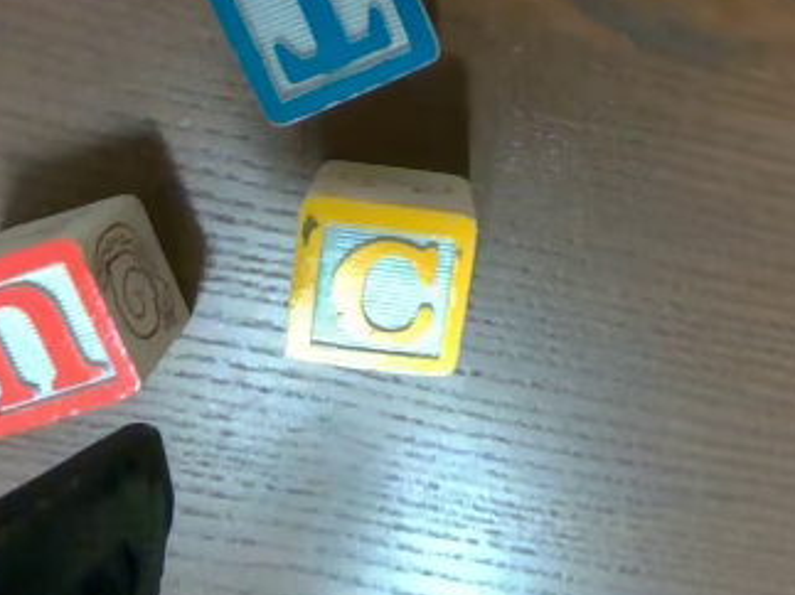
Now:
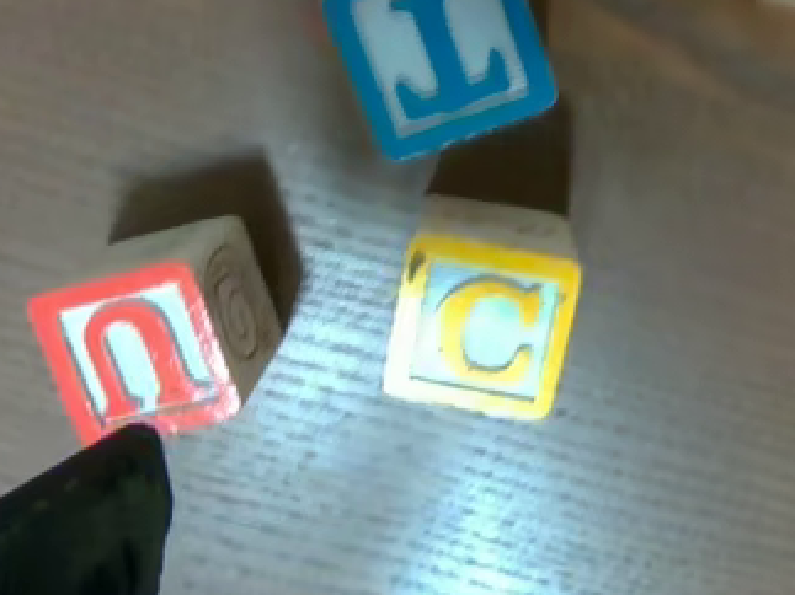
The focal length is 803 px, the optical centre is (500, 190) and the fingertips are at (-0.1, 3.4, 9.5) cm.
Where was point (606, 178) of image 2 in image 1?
[505, 135]
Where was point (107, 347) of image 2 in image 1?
out of view
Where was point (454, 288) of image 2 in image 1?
[350, 252]
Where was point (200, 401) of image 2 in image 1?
[98, 383]
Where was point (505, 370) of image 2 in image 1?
[407, 329]
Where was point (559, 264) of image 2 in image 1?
[455, 220]
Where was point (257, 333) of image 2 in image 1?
[159, 312]
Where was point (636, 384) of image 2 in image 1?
[545, 338]
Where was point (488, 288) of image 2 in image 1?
[384, 249]
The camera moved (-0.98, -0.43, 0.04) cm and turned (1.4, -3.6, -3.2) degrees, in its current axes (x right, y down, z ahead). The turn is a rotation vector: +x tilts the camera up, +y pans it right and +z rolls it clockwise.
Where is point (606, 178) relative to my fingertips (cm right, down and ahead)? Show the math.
Same point in image 1: (505, 135)
Lens distortion: small
Corrected for the turn = (505, 135) rotated by (-1.4, 3.6, 3.2) degrees = (558, 156)
Disparity in x = 558 - 606 = -48 px
Pixels from centre = 558 - 500 = 58 px
Depth = (focal length * move right - pixels from centre * move ahead) / disparity = (803 * (-0.98) - 58 * 0.04) / (-48) = (-786.94 - 2.32) / (-48) = -789.26 / (-48) = 16.4 cm
Right of the camera = (x - centre x) * depth / focal length = (606 - 500) * 16.4 / 803 = 2.2 cm
Down from the camera = (y - centre y) * depth / focal length = (178 - 190) * 16.4 / 803 = -0.2 cm
Offset = (right, down, depth) - fingertips = (2.2, -0.2, 16.4) - (-0.1, 3.4, 9.5) = (2.3, -3.6, 6.9) cm
Between the fingers? no
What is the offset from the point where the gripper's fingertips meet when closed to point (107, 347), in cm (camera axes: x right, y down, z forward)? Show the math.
Same point in image 1: out of view, so can't triangulate
Estimated depth ≈ 13.7 cm
Right of the camera = (x - centre x) * depth / focal length = (107 - 500) * 13.7 / 803 = -6.7 cm
Down from the camera = (y - centre y) * depth / focal length = (347 - 190) * 13.7 / 803 = 2.7 cm
Offset = (right, down, depth) - fingertips = (-6.7, 2.7, 13.7) - (-0.1, 3.4, 9.5) = (-6.6, -0.7, 4.2) cm
Between the fingers? no
